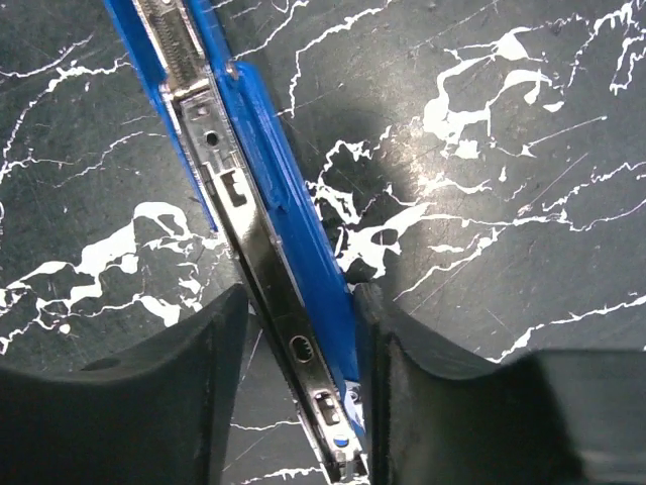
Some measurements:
How far back from the lens is point (366, 201)?
A. 0.048 m B. 0.083 m C. 0.248 m D. 0.143 m
D
How far does the camera sit from point (555, 101)?
A. 0.069 m B. 0.131 m
B
What's the camera's distance to point (471, 194)?
A. 0.211 m B. 0.141 m
B
I want to know how far point (471, 194) is from point (191, 373).
A. 0.050 m B. 0.109 m
B
what is distance of point (396, 443) to the camera
A. 0.048 m B. 0.084 m
B
Need depth of point (450, 196) from the camera.
A. 0.141 m B. 0.077 m
A
Please compute the straight-line distance between point (366, 201) and point (396, 443).
A. 0.083 m B. 0.046 m
A
I want to know how far point (293, 379) is from the camera.
A. 0.142 m B. 0.094 m
A
